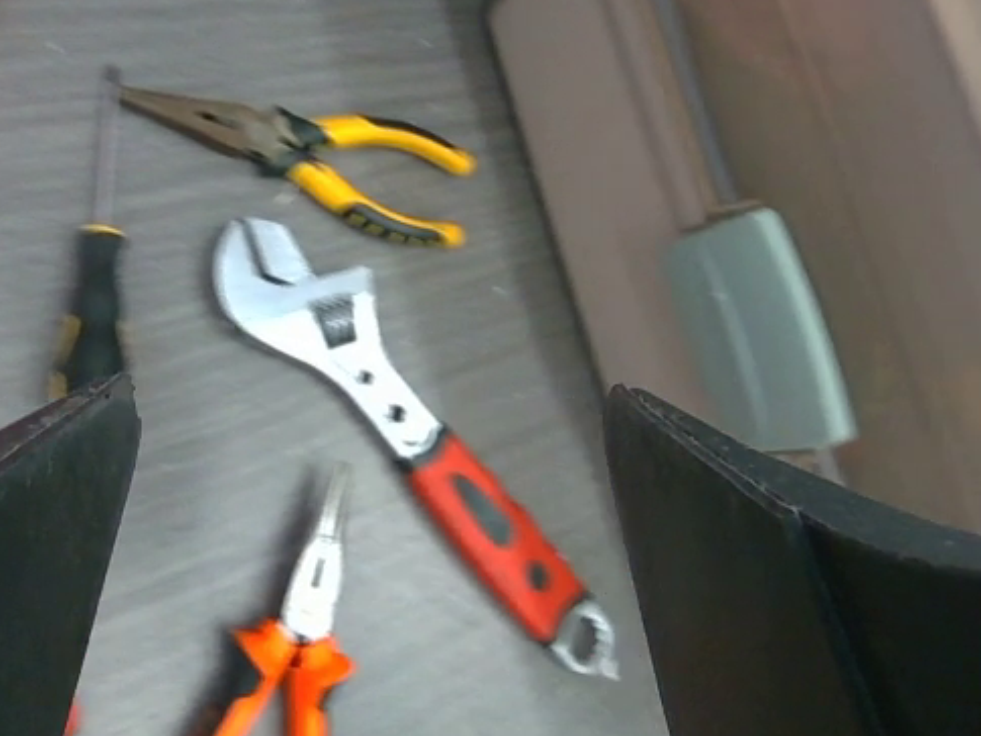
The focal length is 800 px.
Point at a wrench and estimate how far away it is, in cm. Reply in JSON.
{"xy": [306, 316], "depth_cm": 32.9}
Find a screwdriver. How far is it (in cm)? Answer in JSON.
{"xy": [90, 346], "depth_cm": 28.3}
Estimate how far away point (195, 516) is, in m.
0.30
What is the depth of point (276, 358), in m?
0.33
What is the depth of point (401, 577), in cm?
33.6
